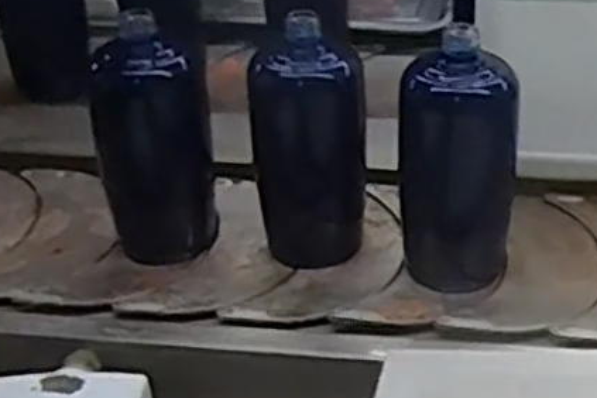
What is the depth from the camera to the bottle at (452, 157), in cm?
66.8
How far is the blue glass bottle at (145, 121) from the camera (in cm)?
70.0
